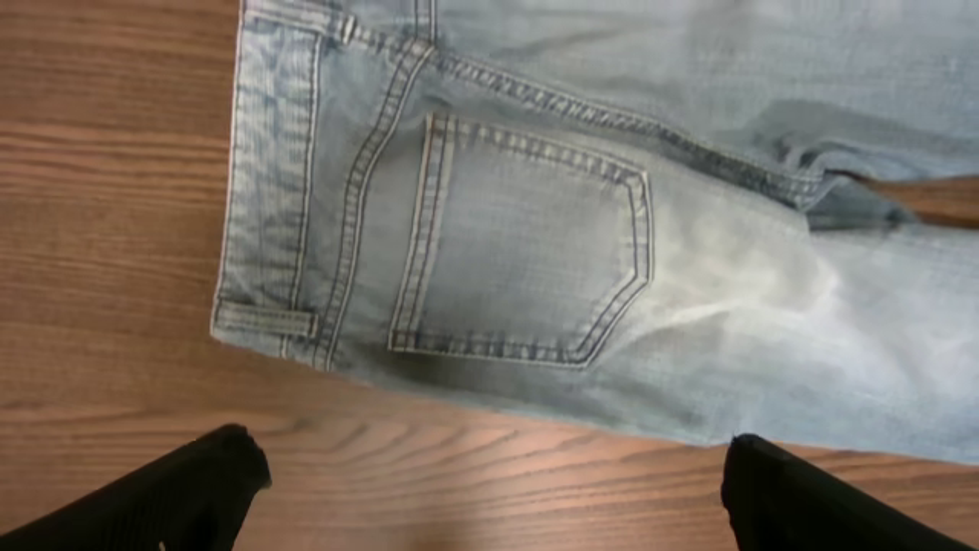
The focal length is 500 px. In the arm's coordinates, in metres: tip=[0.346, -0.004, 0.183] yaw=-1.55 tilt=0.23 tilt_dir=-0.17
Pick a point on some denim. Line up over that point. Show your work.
Denim: at (559, 230)
Spot straight below the gripper: (475, 261)
Error right in the image ~ 0.044 m
Error up in the image ~ 0.018 m
Image right, in the arm's axes = (cos(yaw), sin(yaw)) = (cos(-1.55), sin(-1.55)) = (0.021, -1.000)
Image up, in the arm's axes = (-sin(yaw), cos(yaw)) = (1.000, 0.021)
Move = error right * image right + error up * image up = 0.044 * (0.021, -1.000) + 0.018 * (1.000, 0.021) = (0.019, -0.044) m
Target = tip + move = (0.346, -0.004) + (0.019, -0.044) = (0.365, -0.048) m
Distance to move = sqrt(0.019**2 + (-0.044)**2) = 0.048 m
Already lined up (within 0.02 m)? 0.048 >= 0.02, so no
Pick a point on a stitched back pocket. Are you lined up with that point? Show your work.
Stitched back pocket: at (528, 267)
Spot straight below the gripper: (475, 261)
Error right in the image ~ 0.029 m
Error up in the image ~ -0.003 m
Image right, in the arm's axes = (cos(yaw), sin(yaw)) = (cos(-1.55), sin(-1.55)) = (0.021, -1.000)
Image up, in the arm's axes = (-sin(yaw), cos(yaw)) = (1.000, 0.021)
Move = error right * image right + error up * image up = 0.029 * (0.021, -1.000) + (-0.003) * (1.000, 0.021) = (-0.002, -0.029) m
Target = tip + move = (0.346, -0.004) + (-0.002, -0.029) = (0.344, -0.033) m
Distance to move = sqrt((-0.002)**2 + (-0.029)**2) = 0.029 m
Lined up (within 0.02 m)? 0.029 >= 0.02, so no
